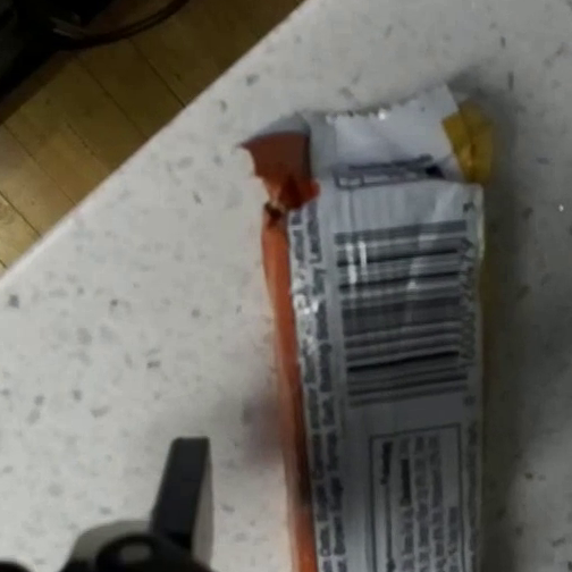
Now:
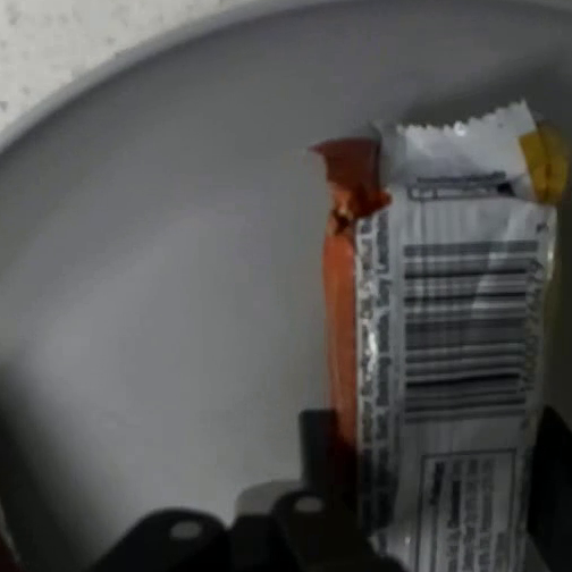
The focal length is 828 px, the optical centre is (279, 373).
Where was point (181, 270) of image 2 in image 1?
out of view
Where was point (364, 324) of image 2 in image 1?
moved
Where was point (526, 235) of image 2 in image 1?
moved
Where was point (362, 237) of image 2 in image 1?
moved
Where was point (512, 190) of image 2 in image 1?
moved
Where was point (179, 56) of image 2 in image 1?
out of view
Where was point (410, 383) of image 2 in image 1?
moved
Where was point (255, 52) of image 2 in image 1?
out of view
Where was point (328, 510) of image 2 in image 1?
on the gripper
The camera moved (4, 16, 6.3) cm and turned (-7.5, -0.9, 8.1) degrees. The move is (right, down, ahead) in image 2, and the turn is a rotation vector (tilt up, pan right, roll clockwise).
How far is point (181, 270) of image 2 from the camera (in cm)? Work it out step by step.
Match in image 1: out of view, so can't triangulate
Depth: about 17.7 cm
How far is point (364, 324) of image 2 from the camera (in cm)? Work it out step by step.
Match in image 1: it moved, so can't triangulate
Depth: about 14.5 cm
